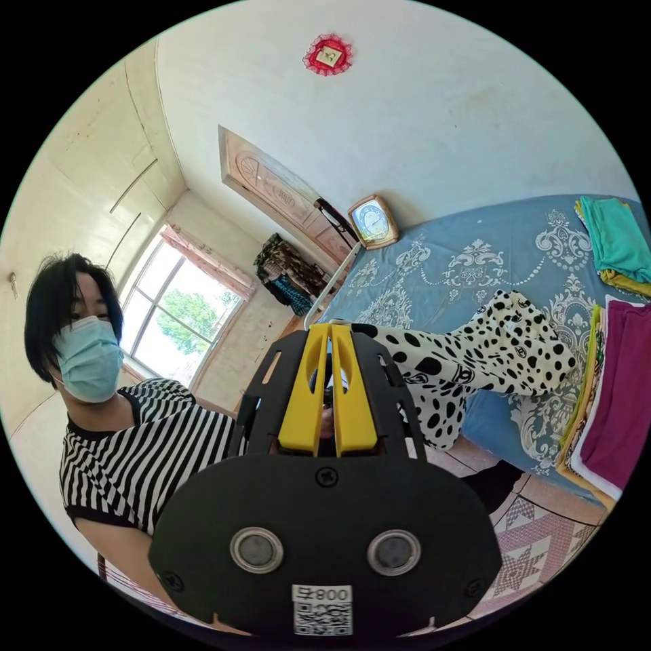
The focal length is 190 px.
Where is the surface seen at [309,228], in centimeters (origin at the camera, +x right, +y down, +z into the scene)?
(-15.7, -105.4, 181.6)

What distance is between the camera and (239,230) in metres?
2.56

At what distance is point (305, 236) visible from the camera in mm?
2007

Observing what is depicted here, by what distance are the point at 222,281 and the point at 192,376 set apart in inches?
69.17

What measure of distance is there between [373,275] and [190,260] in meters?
2.71

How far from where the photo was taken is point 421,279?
0.68 meters

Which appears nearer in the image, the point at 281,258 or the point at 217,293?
the point at 281,258

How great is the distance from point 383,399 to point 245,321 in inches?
119.08

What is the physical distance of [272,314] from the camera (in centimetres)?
293.3

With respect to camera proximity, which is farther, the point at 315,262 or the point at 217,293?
the point at 217,293

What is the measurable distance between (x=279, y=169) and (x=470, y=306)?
156.3 cm

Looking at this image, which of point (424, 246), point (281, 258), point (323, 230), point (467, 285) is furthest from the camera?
point (281, 258)

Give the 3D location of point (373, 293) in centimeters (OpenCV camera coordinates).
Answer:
(24.1, -17.6, 89.7)

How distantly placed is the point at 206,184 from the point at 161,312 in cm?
214.0

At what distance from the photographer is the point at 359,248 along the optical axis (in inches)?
49.65

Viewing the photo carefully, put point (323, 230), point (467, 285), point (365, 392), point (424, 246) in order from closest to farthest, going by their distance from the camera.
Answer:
point (365, 392)
point (467, 285)
point (424, 246)
point (323, 230)

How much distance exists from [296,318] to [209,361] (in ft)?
5.22

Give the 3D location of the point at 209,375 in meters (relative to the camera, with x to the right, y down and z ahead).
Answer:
(-1.879, 0.737, 2.730)

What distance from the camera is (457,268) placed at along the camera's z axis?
556mm

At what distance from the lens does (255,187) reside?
1.55 metres

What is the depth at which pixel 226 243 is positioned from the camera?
251.9 centimetres

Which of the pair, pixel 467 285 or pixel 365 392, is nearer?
pixel 365 392

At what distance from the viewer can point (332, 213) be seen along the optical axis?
1272mm
